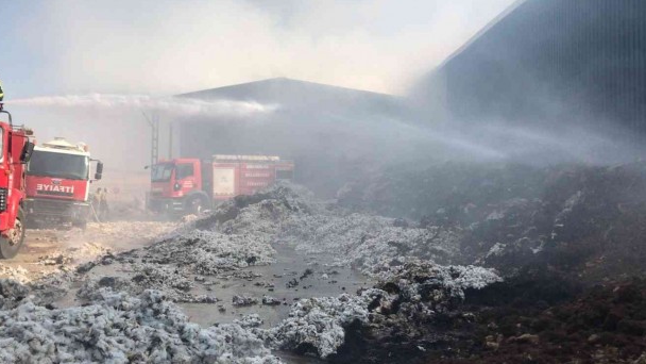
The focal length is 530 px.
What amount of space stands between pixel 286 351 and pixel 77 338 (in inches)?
108

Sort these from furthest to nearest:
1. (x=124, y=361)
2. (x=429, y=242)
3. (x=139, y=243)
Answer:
1. (x=139, y=243)
2. (x=429, y=242)
3. (x=124, y=361)

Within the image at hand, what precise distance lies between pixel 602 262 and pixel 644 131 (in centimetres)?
583

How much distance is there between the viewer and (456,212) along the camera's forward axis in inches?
520

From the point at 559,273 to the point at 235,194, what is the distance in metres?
18.5

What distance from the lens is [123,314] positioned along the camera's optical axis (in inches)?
152

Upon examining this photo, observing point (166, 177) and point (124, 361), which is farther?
point (166, 177)

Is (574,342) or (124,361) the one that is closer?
(124,361)

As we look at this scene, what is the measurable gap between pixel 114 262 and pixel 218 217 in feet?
25.1

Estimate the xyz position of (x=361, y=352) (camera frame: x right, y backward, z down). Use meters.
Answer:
(0.40, -5.51, 1.78)

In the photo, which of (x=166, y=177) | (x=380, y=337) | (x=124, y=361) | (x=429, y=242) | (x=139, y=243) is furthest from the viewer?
(x=166, y=177)

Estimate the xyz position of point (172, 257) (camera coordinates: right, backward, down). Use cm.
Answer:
(-309, -1069, 154)

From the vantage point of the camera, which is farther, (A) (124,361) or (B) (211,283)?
(B) (211,283)

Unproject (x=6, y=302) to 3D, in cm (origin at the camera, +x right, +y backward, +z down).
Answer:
(-242, -394, 92)

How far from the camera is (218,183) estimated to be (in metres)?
24.3

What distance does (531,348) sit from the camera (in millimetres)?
4947

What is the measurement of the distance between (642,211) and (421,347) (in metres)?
4.98

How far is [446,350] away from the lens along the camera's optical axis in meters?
5.38

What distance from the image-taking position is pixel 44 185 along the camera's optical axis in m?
15.0

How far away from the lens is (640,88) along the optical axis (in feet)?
39.1

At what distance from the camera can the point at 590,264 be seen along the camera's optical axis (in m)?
7.58

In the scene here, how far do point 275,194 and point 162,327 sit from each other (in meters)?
14.7

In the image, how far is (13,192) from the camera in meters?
9.46
